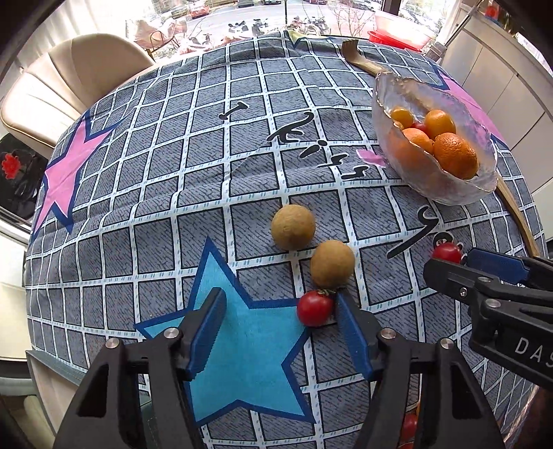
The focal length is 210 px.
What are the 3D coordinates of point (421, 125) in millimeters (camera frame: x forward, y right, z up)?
(142, 130, 100)

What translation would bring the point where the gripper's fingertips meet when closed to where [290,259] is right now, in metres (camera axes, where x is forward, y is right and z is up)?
(0.002, 0.008, 0.020)

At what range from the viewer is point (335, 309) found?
11.4 cm

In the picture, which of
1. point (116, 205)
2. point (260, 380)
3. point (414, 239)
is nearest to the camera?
point (260, 380)

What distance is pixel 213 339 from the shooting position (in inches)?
3.65

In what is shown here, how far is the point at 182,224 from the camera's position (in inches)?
5.47

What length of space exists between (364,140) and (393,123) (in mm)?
58

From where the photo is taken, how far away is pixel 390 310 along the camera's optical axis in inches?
4.66

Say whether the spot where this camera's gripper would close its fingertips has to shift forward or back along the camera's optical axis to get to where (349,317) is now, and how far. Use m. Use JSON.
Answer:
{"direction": "back", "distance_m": 0.040}

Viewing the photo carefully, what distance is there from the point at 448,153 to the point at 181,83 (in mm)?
297

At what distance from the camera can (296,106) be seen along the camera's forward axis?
0.173 m

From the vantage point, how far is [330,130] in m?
0.163

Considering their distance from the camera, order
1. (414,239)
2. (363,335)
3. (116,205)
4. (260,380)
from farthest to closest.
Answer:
(116,205)
(414,239)
(260,380)
(363,335)

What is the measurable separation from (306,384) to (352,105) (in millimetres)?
234

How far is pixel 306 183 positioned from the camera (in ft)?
0.469

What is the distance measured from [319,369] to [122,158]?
258 millimetres

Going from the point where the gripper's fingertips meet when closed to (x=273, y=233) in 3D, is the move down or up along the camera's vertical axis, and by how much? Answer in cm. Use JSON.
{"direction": "up", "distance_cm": 3.6}

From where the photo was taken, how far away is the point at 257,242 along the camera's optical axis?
13.8 cm

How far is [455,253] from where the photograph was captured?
0.106m

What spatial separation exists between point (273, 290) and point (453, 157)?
15.2cm

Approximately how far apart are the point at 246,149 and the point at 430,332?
0.643 feet

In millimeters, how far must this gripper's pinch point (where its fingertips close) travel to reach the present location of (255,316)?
22

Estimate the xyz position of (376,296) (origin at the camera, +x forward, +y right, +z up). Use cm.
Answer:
(12.2, 6.2, -3.9)

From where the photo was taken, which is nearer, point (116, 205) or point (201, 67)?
point (116, 205)

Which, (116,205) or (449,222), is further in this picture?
(116,205)

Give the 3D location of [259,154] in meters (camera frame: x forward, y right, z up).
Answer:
(0.156, -0.015, 0.062)

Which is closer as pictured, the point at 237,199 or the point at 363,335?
the point at 363,335
